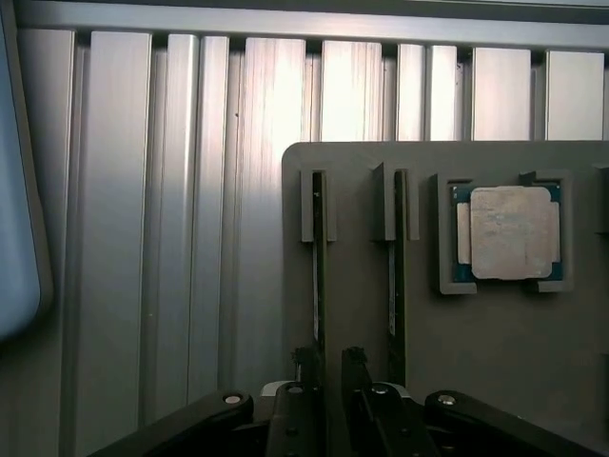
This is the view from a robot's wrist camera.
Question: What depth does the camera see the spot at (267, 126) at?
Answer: 7.7 inches.

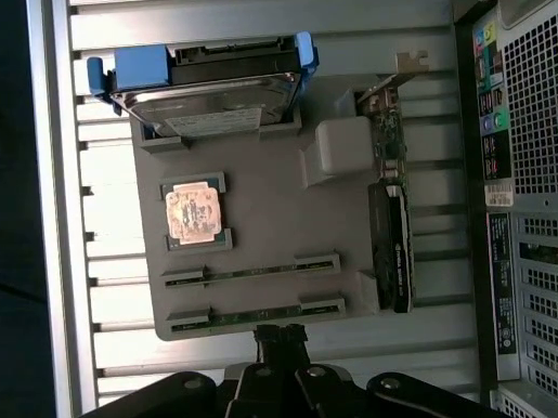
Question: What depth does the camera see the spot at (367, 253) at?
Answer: 14.5 inches.

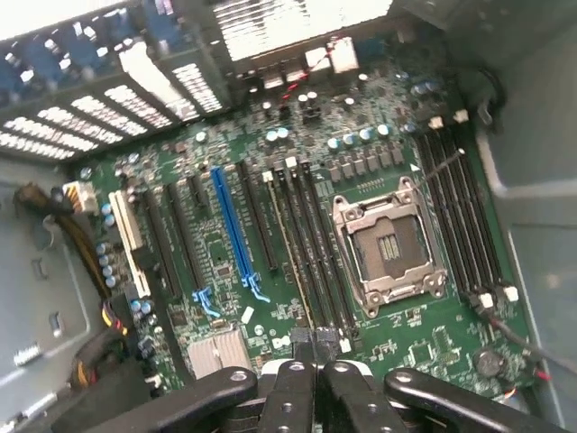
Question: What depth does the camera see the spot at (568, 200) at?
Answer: 8.4 inches.

